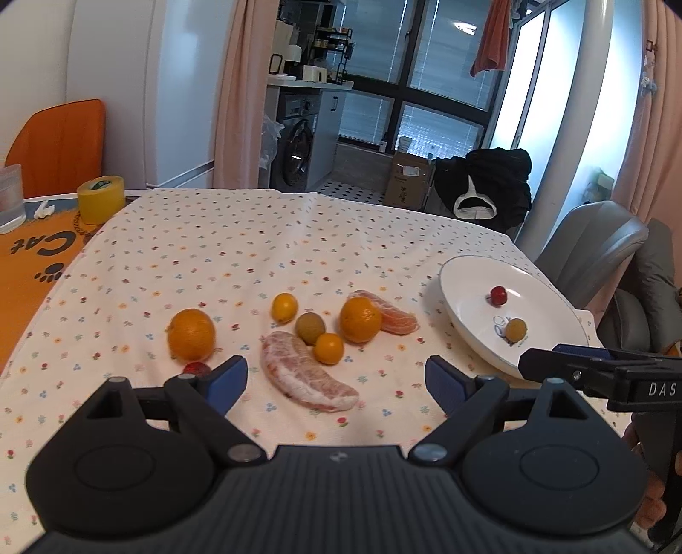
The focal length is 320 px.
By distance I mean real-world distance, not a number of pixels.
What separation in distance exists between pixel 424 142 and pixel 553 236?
1.811 metres

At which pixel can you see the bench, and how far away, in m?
(212, 255), 0.346 m

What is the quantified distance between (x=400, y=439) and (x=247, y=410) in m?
0.112

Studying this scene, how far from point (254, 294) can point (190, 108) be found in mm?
881

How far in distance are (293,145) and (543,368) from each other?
1.831 meters

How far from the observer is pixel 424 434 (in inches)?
8.47

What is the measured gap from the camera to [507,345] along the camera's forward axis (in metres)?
0.308

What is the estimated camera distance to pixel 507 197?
3.598 feet

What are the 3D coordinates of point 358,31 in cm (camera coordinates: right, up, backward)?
(18.1, 225.5, -214.9)

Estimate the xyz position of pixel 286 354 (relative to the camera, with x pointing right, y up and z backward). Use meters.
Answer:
(-0.039, -0.053, -0.235)

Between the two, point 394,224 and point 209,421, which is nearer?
point 209,421

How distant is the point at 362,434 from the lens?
0.686 ft

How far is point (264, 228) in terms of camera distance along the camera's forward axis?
0.416 metres

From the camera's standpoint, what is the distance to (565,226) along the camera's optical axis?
1.054 meters

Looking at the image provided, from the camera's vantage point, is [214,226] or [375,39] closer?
[214,226]

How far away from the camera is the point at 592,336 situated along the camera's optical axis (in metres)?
0.348

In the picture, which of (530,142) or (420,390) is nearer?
(420,390)

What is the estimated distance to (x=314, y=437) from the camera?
20.1cm
